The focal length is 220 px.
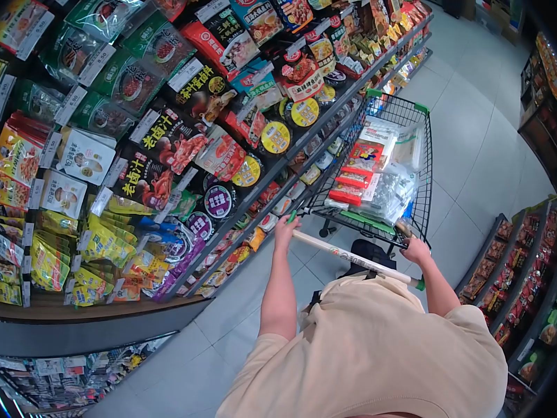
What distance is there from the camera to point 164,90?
531 mm

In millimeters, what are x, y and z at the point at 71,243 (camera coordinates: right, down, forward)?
(-821, 140, 541)

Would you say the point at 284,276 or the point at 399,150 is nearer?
the point at 284,276

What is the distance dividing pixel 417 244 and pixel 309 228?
100.6 cm

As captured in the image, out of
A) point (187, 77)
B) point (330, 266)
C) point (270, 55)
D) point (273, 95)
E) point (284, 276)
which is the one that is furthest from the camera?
point (330, 266)

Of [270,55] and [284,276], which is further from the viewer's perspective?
[270,55]

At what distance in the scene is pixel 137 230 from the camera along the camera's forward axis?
75.5 cm

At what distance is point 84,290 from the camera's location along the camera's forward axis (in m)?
0.636

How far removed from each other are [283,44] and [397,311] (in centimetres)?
91.7

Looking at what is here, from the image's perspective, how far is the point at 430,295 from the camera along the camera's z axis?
41.9cm

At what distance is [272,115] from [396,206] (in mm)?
745

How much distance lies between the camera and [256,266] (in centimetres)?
158.6

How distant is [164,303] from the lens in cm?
121.2

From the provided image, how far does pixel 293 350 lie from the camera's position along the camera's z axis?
11.90 inches

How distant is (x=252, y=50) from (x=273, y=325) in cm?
79.1

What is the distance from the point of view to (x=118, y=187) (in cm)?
52.3

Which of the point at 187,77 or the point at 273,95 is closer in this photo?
the point at 187,77

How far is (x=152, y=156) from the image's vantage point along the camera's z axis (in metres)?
0.604

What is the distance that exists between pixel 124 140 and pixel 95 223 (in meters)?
0.317

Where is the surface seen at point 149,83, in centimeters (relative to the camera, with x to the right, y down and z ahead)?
(-34.0, -33.8, 42.3)

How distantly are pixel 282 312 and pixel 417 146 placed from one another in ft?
3.115

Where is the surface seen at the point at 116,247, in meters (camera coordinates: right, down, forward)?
(-0.581, 0.141, 0.597)

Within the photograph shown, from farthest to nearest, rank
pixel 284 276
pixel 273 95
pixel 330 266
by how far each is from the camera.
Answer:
pixel 330 266 > pixel 273 95 > pixel 284 276
